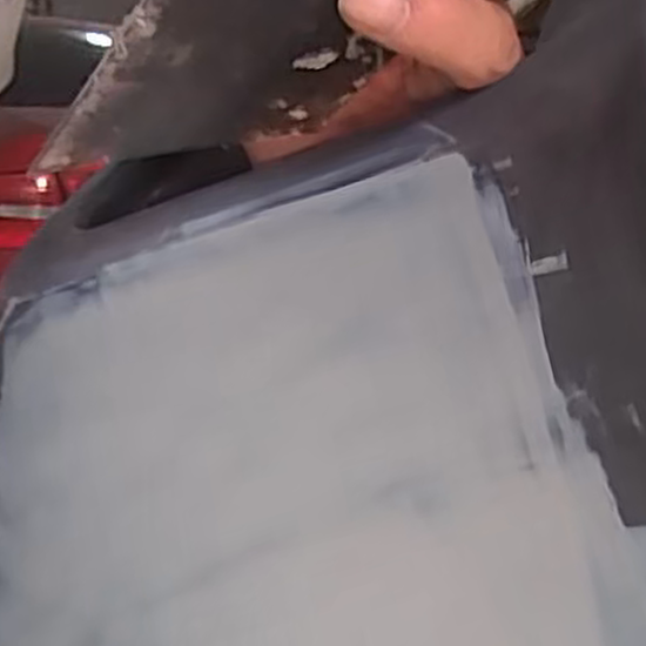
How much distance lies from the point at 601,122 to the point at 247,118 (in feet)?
0.318

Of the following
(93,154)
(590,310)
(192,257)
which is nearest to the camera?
(590,310)

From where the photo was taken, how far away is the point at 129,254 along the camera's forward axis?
0.301m

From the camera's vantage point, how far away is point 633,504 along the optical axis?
0.182 m

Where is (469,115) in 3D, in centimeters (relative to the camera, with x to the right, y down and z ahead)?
(3.7, -5.3, 23.5)

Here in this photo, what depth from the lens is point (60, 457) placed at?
304mm

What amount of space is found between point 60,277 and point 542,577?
19.9 centimetres

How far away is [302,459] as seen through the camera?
0.240m

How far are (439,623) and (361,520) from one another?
3.1 centimetres

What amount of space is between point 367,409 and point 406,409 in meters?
0.012

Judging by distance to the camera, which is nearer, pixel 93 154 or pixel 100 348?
pixel 93 154

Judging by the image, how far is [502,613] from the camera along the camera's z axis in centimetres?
19.9

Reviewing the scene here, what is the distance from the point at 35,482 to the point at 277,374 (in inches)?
4.12

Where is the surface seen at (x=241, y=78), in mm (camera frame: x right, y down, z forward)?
(-19, -60, 230)

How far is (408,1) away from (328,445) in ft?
0.353

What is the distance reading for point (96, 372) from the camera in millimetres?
300

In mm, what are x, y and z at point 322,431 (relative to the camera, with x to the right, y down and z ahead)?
(0, 27, 238)

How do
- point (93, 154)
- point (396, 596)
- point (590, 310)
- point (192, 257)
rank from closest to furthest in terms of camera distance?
point (590, 310), point (396, 596), point (93, 154), point (192, 257)

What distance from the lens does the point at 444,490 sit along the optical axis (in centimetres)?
21.3

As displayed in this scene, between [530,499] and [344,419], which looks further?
[344,419]

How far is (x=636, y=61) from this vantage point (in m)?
0.195

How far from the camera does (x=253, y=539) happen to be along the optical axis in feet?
0.801
